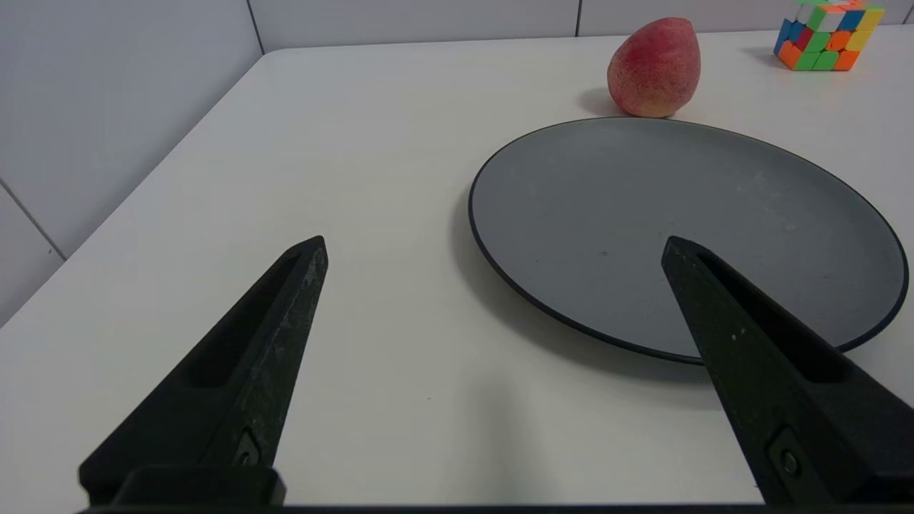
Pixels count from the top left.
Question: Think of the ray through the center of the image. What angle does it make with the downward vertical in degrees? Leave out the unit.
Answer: 48

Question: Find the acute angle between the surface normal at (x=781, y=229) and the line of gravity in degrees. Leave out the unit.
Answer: 10

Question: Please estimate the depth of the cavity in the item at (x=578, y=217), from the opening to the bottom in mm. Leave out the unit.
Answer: 17

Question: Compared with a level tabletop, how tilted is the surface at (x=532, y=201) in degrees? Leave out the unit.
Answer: 11

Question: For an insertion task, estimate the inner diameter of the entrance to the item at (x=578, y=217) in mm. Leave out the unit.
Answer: 205

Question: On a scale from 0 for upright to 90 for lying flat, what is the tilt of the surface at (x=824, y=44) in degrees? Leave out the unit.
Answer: 2

